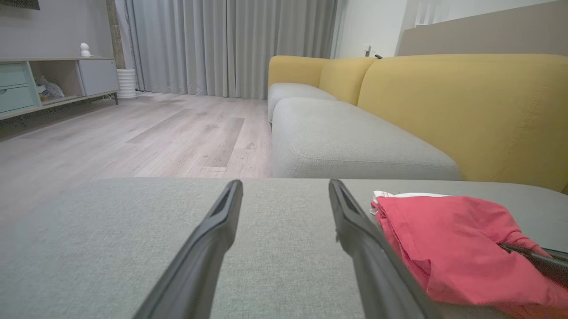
Which is closest to the camera between the low cabinet at (x=44, y=80) and the sofa at (x=465, y=110)?
[A] the sofa
[B] the low cabinet
A
What's the depth to the spot at (x=160, y=71)?
[A] 3.21 metres
[B] 1.71 metres
[C] 0.91 metres
A
which one closer to camera, the spot at (x=203, y=192) or the spot at (x=404, y=72)?
[A] the spot at (x=203, y=192)
[B] the spot at (x=404, y=72)
A
how far is it the low cabinet at (x=44, y=80) to the sofa at (x=465, y=110)
[A] 2.85 metres
[B] 1.48 metres
[C] 5.48 metres
[D] 0.77 metres
A
Estimate the camera's range to the spot at (x=46, y=211).
[A] 0.13 metres
[B] 0.60 metres
[C] 0.28 metres
C
Of the spot at (x=293, y=137) and the spot at (x=295, y=109), which has the smaller depth?
[A] the spot at (x=293, y=137)
[B] the spot at (x=295, y=109)
A
Tell me how far into the scene the spot at (x=167, y=214) sits, measured from the camera.
[A] 0.17 metres
[B] 0.28 metres
B
how far is the spot at (x=160, y=71) from the spot at (x=203, y=192) in real life
[A] 3.67 metres
[B] 2.04 metres
[C] 1.13 metres
A
